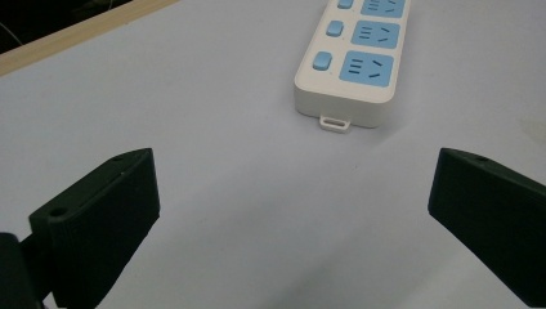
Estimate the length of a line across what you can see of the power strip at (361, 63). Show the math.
Real size ≈ 6.9 cm
Endpoints: (306, 54), (397, 70)
Size in pixels = sqrt((397 - 306)^2 + (70 - 54)^2) = 92 px
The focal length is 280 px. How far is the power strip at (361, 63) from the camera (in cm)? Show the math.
Depth = focal length * real size / size in pixels = 280 * 6.9 / 92 = 21.0 cm
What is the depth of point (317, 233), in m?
0.171
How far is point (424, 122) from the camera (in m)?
0.208
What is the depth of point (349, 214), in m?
0.175
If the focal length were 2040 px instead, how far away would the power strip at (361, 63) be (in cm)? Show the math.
Depth = focal length * real size / size in pixels = 2040 * 6.9 / 92 = 153.0 cm
